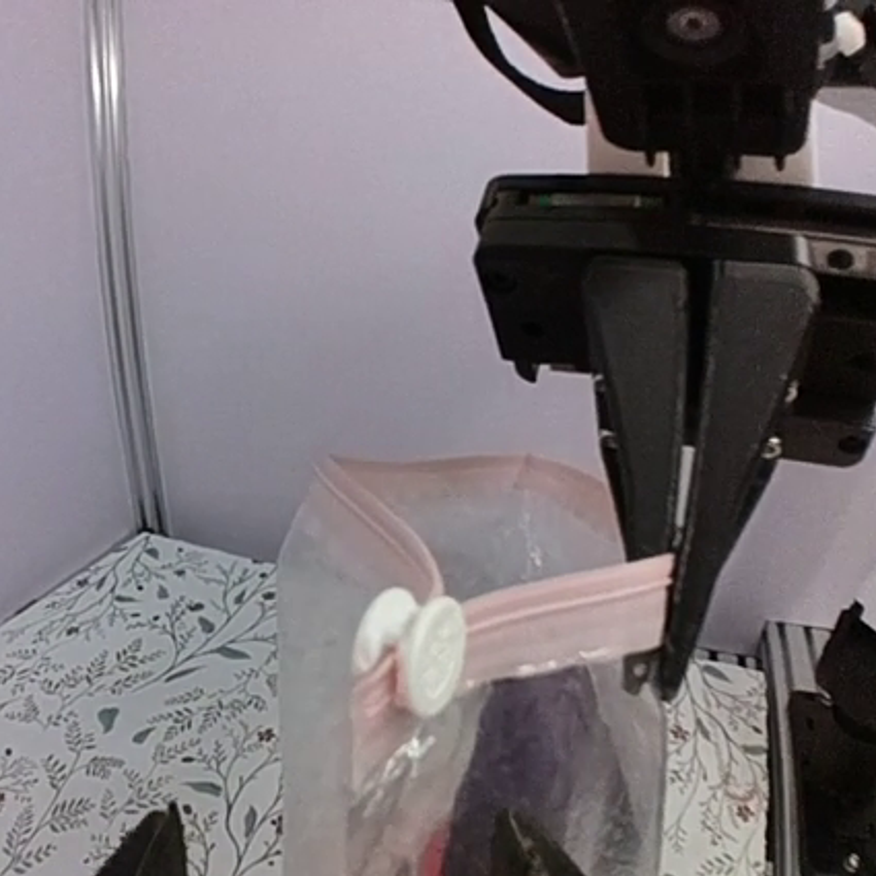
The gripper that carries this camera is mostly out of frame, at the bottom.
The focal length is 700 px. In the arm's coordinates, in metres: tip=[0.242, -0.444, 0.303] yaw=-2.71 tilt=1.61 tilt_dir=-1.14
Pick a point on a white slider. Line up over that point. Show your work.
White slider: pixel (417, 646)
Spot straight below the gripper: below the image
Error right in the image ≈ 0.011 m
Error up in the image ≈ 0.007 m
Image right, in the arm's axes = (cos(yaw), sin(yaw)) = (cos(-2.71), sin(-2.71)) = (-0.908, -0.418)
Image up, in the arm's axes = (-sin(yaw), cos(yaw)) = (0.418, -0.908)
Move = error right * image right + error up * image up = 0.011 * (-0.908, -0.418) + 0.007 * (0.418, -0.908) = (-0.007, -0.011) m
Target = tip + move = (0.242, -0.444) + (-0.007, -0.011) = (0.235, -0.455) m
Distance to move = sqrt((-0.007)^2 + (-0.011)^2) = 0.013 m
Lined up to begin with (within 0.02 m)? 0.013 < 0.02, so yes
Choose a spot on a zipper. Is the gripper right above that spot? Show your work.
Zipper: pixel (549, 615)
Spot straight below the gripper: below the image
Error right in the image ≈ 0.032 m
Error up in the image ≈ 0.019 m
Image right, in the arm's axes = (cos(yaw), sin(yaw)) = (cos(-2.71), sin(-2.71)) = (-0.908, -0.418)
Image up, in the arm's axes = (-sin(yaw), cos(yaw)) = (0.418, -0.908)
Move = error right * image right + error up * image up = 0.032 * (-0.908, -0.418) + 0.019 * (0.418, -0.908) = (-0.021, -0.031) m
Target = tip + move = (0.242, -0.444) + (-0.021, -0.031) = (0.221, -0.475) m
Distance to move = sqrt((-0.021)^2 + (-0.031)^2) = 0.037 m
Lined up (within 0.02 m)? 0.037 >= 0.02, so no
